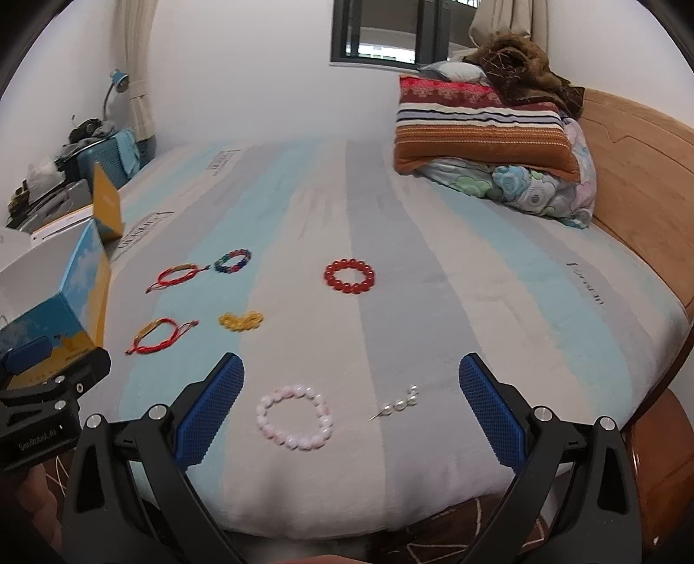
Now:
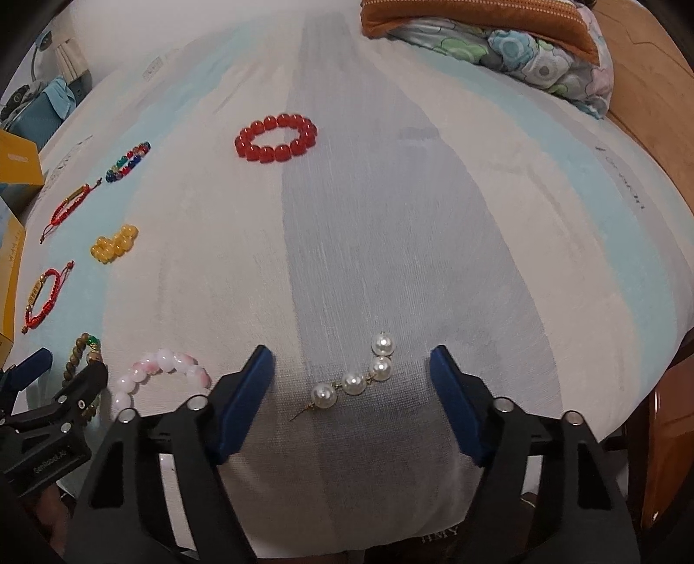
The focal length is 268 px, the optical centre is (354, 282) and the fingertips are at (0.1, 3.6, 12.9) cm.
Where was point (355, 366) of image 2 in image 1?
[400, 397]
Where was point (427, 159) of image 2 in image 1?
[439, 296]
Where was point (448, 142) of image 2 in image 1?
[452, 284]
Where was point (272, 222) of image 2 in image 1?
[356, 329]
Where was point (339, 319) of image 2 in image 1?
[392, 376]
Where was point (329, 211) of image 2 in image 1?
[386, 327]
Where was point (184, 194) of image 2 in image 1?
[295, 301]
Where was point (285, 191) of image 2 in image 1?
[361, 313]
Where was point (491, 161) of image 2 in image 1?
[479, 293]
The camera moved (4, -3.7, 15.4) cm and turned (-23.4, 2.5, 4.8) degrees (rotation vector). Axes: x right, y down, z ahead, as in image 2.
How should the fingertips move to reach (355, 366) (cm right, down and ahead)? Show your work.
In image 1: (400, 397)
Lens distortion: too large to triangulate
Depth ~ 12.6 cm
Right of the camera ~ 0.0 cm
Down from the camera ~ 4.1 cm
Offset = (right, down, depth) - fingertips = (0.0, 4.1, 12.6) - (0.1, 3.6, 12.9) = (-0.1, 0.5, -0.3) cm
Is that point where the fingertips would close? yes
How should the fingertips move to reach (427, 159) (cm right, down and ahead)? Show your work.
In image 1: (439, 296)
Lens distortion: too large to triangulate
Depth ~ 20.4 cm
Right of the camera ~ 6.2 cm
Down from the camera ~ -10.5 cm
Offset = (right, down, depth) - fingertips = (6.2, -10.5, 20.4) - (0.1, 3.6, 12.9) = (6.1, -14.1, 7.5) cm
Is that point where the fingertips would close? no
